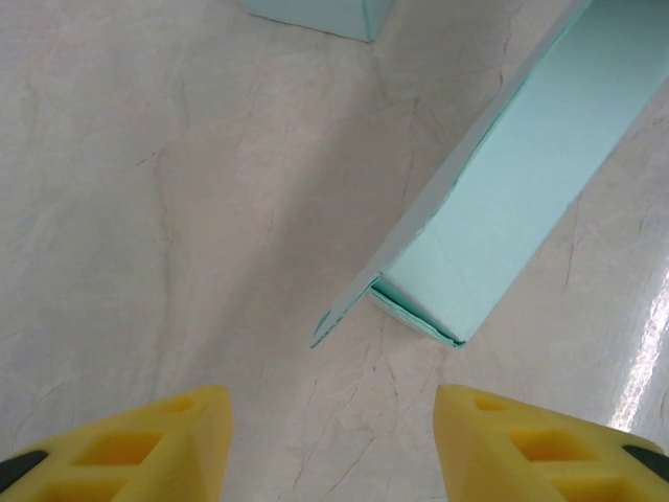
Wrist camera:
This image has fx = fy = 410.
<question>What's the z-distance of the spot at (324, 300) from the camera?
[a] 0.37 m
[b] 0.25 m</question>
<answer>b</answer>
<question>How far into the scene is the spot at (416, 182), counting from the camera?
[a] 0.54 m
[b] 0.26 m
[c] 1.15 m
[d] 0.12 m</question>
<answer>b</answer>
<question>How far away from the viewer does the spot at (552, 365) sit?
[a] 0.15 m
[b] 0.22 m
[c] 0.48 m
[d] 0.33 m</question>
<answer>b</answer>
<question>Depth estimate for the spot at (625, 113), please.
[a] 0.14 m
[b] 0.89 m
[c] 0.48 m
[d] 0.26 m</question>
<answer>a</answer>
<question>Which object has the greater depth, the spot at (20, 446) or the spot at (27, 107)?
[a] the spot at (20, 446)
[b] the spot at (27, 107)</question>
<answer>b</answer>
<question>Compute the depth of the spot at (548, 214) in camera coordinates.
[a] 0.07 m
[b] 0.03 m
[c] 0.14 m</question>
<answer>c</answer>
